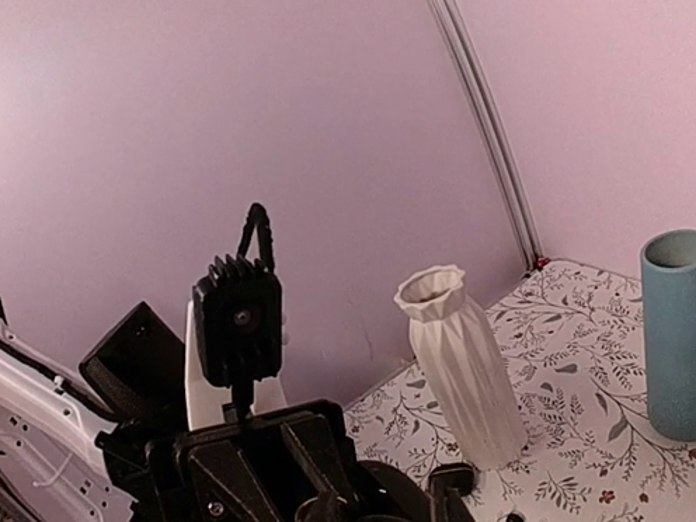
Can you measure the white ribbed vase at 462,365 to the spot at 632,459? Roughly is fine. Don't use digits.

twenty-two centimetres

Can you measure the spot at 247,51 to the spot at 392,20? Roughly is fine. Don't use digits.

twenty-four centimetres

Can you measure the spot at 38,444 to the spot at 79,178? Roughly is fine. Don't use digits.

thirty-five centimetres

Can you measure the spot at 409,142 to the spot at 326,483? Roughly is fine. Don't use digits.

sixty-five centimetres

